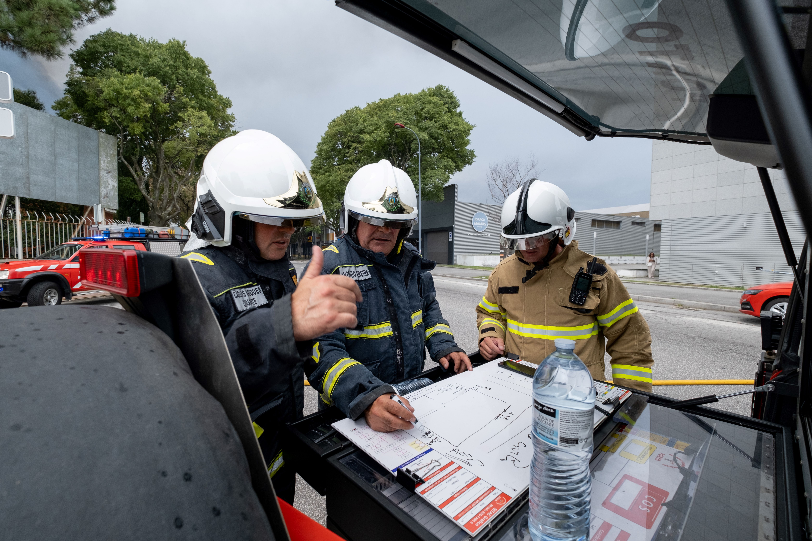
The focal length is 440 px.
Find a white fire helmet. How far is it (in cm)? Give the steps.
Pixel: (252, 186)
Edge pixels: (197, 196), (311, 178)
Apparent size = √((311 − 197)² + (196 − 178)²) = 115 px
Actual size ≈ 34.5 cm
Distance = focal length × actual size / apparent size = 440 × 34.5 / 115 = 132.0 cm
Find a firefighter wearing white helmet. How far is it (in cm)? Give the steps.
Pixel: (265, 279)
Edge pixels: (245, 133), (291, 503)
Apparent size = √((291 − 245)² + (503 − 133)²) = 373 px
Actual size ≈ 109.4 cm
Distance = focal length × actual size / apparent size = 440 × 109.4 / 373 = 129.1 cm
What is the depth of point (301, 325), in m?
0.849
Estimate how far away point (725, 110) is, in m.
0.911
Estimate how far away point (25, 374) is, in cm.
53.3
